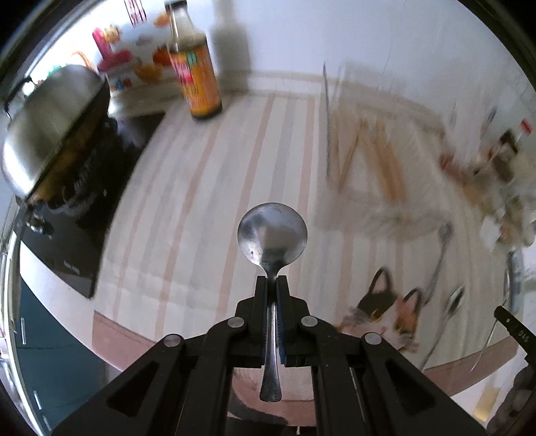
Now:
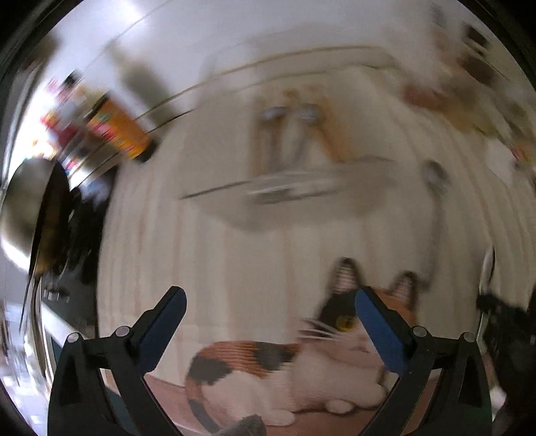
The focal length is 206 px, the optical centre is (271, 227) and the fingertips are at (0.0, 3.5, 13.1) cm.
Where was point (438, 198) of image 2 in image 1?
[444, 246]
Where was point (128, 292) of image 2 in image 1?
[158, 250]
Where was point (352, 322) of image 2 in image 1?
[380, 316]
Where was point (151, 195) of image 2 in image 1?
[211, 157]
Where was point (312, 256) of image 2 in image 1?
[362, 260]
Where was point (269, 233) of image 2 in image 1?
[335, 234]
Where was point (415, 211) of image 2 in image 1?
[429, 249]
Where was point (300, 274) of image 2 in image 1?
[353, 272]
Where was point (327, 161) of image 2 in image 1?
[383, 193]
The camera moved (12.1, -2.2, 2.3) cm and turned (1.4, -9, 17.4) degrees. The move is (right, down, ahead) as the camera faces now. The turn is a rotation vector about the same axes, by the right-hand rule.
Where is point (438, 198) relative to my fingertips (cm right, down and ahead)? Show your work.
Match in image 1: (444, 246)
Lens distortion: too large to triangulate
Estimated depth ≈ 17.0 cm
Right of the camera ≈ 18.6 cm
Down from the camera ≈ -3.3 cm
Offset = (right, down, depth) − fingertips = (18.6, -3.3, 17.0) − (0.0, 3.5, 13.1) = (18.6, -6.8, 3.9) cm
Is that point where the fingertips would close? no
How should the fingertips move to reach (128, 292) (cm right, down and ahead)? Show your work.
Match in image 1: (158, 250)
Lens distortion: too large to triangulate
Estimated depth ≈ 24.8 cm
Right of the camera ≈ -21.9 cm
Down from the camera ≈ 9.9 cm
Offset = (right, down, depth) − fingertips = (-21.9, 9.9, 24.8) − (0.0, 3.5, 13.1) = (-21.9, 6.4, 11.7) cm
Is that point where the fingertips would close? no
